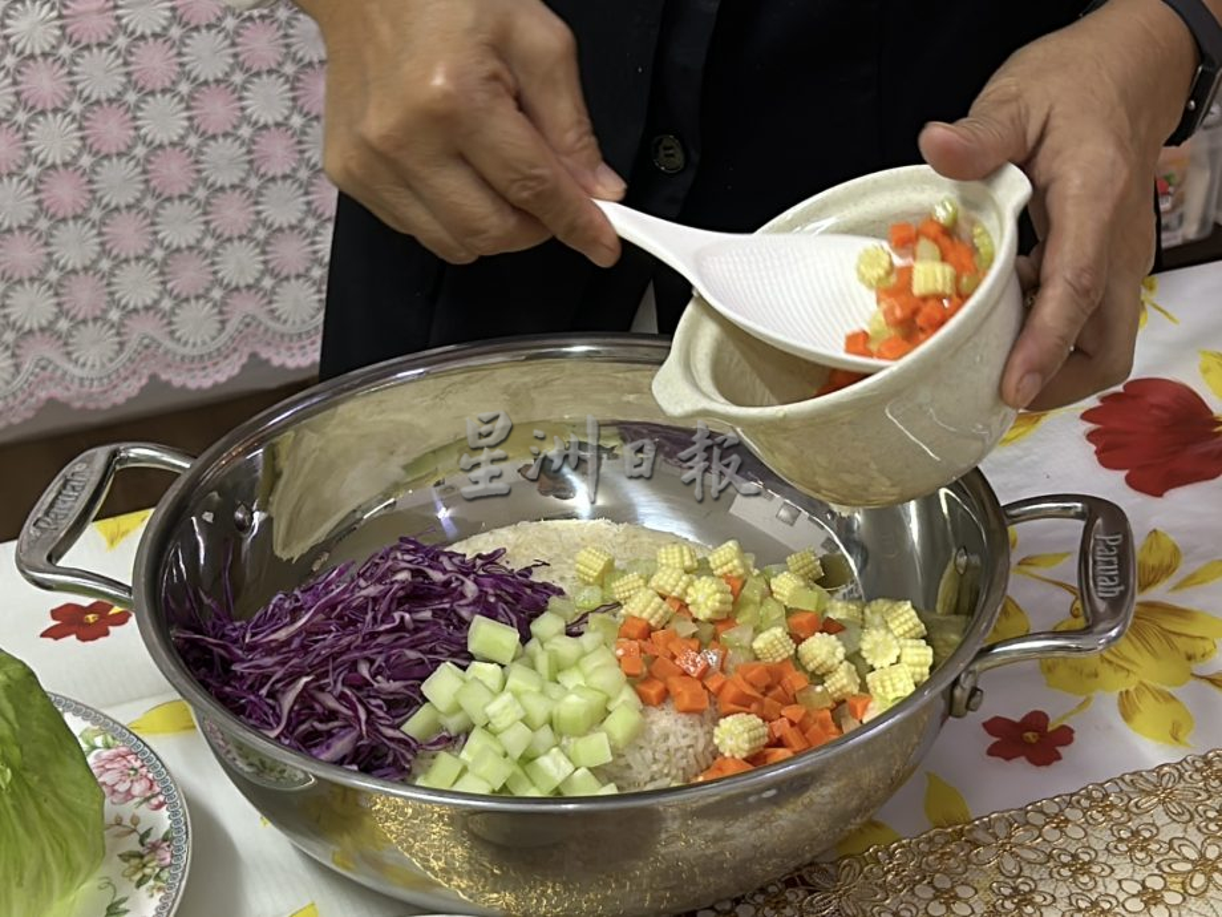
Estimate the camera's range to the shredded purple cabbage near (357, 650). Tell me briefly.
83.1 centimetres from the camera.
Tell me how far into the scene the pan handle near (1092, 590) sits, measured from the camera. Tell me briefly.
Maybe 75.2 centimetres.
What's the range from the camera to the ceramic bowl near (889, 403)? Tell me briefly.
Its depth is about 68.0 centimetres.
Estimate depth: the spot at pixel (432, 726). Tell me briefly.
Maybe 79.0 centimetres.
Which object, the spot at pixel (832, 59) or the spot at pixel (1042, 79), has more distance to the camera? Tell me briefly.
The spot at pixel (832, 59) is farther.
